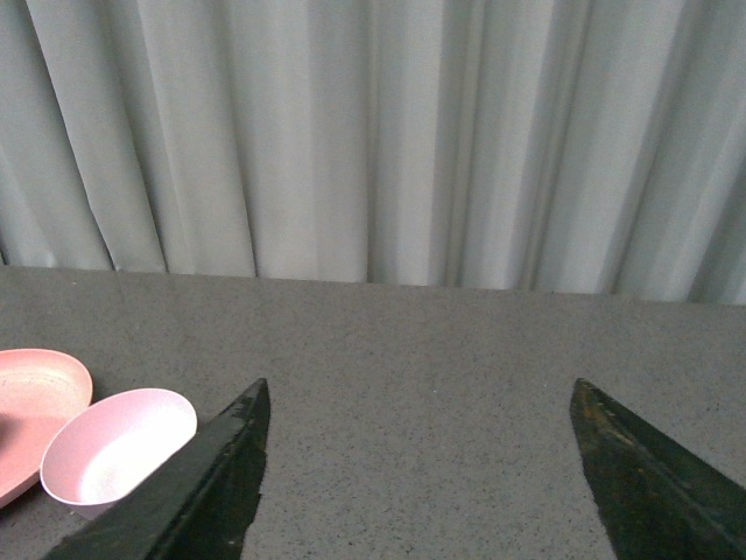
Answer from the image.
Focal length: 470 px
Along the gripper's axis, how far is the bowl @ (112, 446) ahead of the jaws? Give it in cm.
about 22.2 cm
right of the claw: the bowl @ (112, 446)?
no
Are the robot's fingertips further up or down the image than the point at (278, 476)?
up
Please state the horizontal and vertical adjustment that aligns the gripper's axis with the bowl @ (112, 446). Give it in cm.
left: 25.4 cm / down: 27.7 cm
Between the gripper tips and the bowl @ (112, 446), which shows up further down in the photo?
the bowl @ (112, 446)
